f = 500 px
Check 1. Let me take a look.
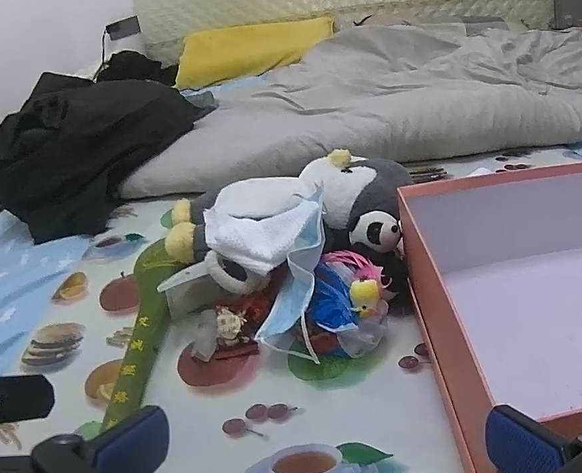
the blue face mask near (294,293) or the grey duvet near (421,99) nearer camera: blue face mask
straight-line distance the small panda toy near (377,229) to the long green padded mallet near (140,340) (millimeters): 292
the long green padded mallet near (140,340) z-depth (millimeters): 534
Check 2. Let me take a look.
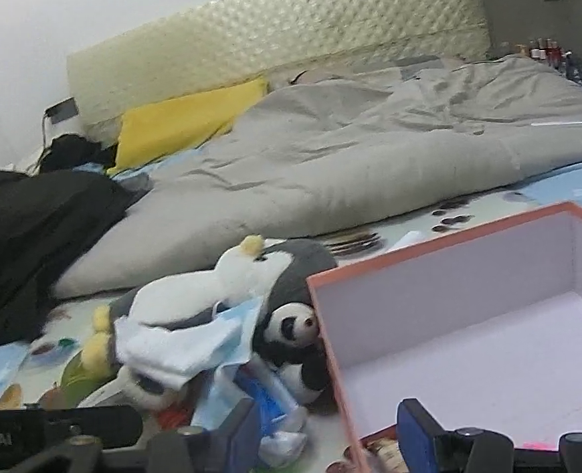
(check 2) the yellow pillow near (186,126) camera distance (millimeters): 1877
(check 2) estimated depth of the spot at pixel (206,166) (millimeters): 1174
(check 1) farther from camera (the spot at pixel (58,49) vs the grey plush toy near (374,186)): spot at pixel (58,49)
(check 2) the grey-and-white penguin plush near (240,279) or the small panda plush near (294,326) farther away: grey-and-white penguin plush
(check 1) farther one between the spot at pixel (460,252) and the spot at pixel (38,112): spot at pixel (38,112)
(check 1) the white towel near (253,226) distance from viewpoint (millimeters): 561
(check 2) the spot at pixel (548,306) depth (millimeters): 516
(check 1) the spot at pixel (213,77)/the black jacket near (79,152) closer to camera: black jacket near (79,152)
